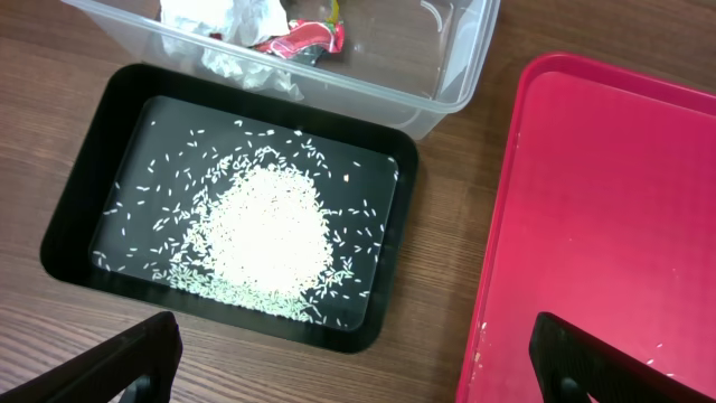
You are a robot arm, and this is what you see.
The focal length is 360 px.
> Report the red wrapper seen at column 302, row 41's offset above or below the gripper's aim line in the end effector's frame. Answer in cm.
You'd move 5.8 centimeters up.
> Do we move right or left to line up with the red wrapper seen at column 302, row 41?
Left, that's it.
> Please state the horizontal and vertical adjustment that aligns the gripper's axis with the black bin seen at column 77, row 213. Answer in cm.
Go 23.8 centimeters left and 7.0 centimeters down.
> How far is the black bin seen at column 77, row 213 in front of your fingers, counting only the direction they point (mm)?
Around 199 millimeters forward.
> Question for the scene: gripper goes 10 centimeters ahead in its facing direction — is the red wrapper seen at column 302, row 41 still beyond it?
yes
